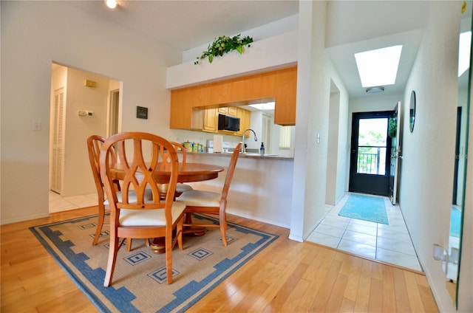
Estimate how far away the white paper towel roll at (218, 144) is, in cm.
361.3
